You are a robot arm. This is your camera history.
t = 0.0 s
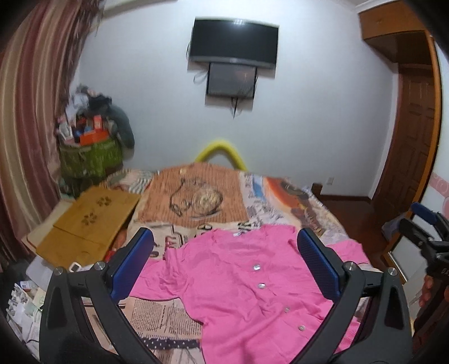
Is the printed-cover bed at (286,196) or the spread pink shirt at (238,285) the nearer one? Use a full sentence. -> The printed-cover bed at (286,196) and the spread pink shirt at (238,285) differ in depth, and the closer of them is the spread pink shirt.
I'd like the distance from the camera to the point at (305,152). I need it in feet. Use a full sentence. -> In this image, the depth of the point at (305,152) is roughly 5.2 feet.
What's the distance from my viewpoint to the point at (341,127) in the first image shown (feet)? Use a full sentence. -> The distance from the camera to the point at (341,127) in the first image shown is 4.8 feet.
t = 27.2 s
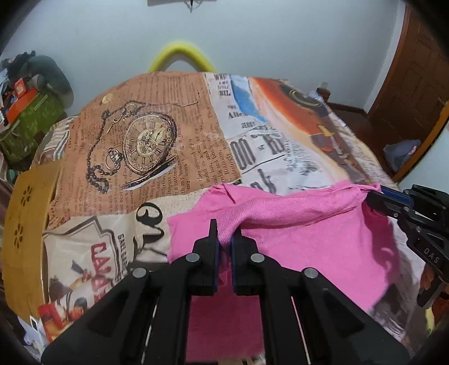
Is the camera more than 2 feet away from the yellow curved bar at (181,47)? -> yes
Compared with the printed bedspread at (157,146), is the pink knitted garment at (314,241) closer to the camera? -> yes
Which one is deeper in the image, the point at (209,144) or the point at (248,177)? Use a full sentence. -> Of the point at (248,177) and the point at (209,144), the one with the larger depth is the point at (209,144).
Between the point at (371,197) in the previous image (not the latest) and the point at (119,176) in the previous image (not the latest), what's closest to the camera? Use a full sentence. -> Of the point at (371,197) in the previous image (not the latest) and the point at (119,176) in the previous image (not the latest), the shallower in depth is the point at (119,176) in the previous image (not the latest).
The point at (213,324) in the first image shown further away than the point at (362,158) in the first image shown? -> no
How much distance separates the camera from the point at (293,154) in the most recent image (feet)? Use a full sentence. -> The distance between the lens and the point at (293,154) in the most recent image is 0.8 feet.
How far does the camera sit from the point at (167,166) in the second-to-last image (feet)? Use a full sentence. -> From the lens, the point at (167,166) in the second-to-last image is about 5.3 feet away.
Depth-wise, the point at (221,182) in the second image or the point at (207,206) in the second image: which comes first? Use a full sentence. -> Between the point at (221,182) in the second image and the point at (207,206) in the second image, the one that comes first in depth is the point at (207,206) in the second image.
